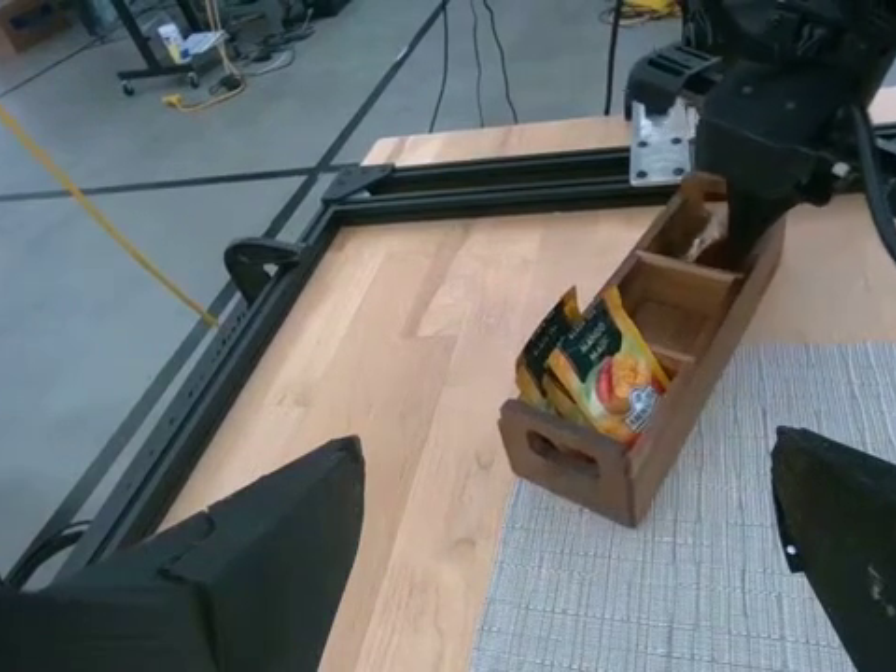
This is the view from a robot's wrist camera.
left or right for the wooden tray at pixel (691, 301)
Right.

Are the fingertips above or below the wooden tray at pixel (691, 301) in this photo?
Below.

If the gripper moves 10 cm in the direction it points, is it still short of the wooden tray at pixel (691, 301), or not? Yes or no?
Yes.

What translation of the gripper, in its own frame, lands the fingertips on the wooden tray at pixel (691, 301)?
10.9 cm right, then 5.4 cm down, then 28.4 cm forward.

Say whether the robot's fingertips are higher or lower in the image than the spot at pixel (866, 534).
Higher.

